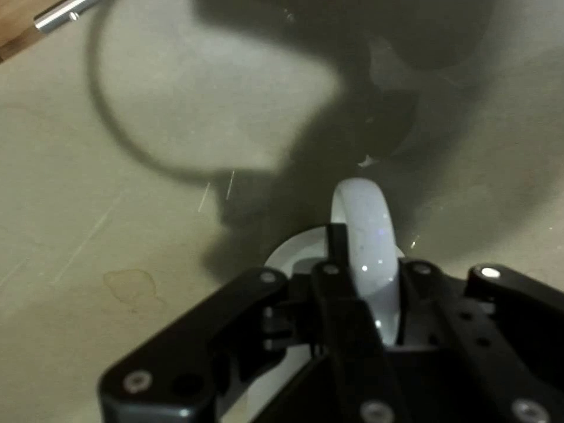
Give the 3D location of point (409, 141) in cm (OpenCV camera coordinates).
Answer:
(5.6, -3.1, 19.0)

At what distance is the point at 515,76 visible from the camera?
17.6 centimetres

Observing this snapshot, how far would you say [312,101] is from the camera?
0.599ft

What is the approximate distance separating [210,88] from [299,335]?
111 mm

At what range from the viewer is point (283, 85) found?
18.0cm

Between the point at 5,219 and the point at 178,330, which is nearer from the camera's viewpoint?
the point at 178,330

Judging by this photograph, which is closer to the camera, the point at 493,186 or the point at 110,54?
the point at 110,54

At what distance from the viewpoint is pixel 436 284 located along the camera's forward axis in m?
0.119

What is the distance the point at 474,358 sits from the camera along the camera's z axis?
0.266 feet

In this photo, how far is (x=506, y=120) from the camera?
0.184m

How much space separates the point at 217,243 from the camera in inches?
8.52

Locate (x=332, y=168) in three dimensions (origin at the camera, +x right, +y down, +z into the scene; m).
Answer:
(0.023, -0.019, 0.196)

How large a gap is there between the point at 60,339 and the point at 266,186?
0.517 feet

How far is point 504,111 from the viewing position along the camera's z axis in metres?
0.183

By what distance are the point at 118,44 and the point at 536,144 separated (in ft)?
0.595

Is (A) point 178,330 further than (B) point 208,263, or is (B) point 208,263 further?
(B) point 208,263

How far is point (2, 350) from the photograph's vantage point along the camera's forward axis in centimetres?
25.5

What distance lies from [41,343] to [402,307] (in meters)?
0.223

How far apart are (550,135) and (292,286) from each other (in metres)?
0.138

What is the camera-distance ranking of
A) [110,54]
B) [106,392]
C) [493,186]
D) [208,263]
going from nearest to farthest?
[106,392] < [110,54] < [493,186] < [208,263]

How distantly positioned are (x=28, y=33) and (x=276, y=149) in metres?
1.106

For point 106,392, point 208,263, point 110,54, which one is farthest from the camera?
point 208,263

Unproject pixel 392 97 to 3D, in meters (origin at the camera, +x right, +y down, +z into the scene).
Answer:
(0.046, -0.048, 0.181)
